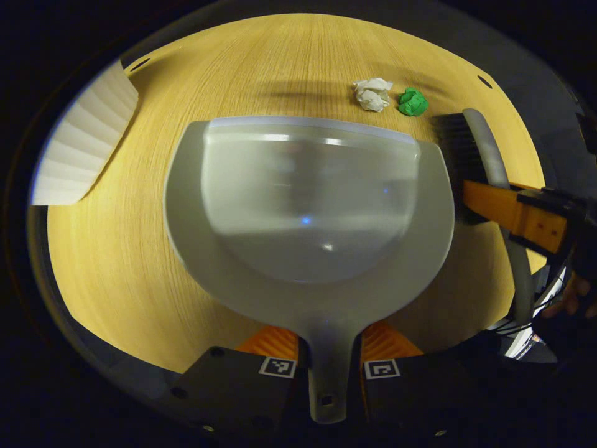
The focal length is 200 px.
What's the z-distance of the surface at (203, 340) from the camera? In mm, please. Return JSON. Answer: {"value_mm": 135}
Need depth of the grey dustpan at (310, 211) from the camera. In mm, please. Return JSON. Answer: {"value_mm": 137}
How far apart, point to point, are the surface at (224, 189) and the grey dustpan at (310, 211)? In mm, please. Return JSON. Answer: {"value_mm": 65}
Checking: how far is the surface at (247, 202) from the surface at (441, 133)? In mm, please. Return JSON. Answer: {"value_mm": 213}
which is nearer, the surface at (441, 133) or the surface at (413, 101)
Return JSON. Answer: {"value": "surface at (413, 101)"}
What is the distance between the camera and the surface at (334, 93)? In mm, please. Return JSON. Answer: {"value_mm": 151}
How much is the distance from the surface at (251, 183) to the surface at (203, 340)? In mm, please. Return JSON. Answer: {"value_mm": 160}
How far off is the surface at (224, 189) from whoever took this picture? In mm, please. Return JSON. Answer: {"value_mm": 136}
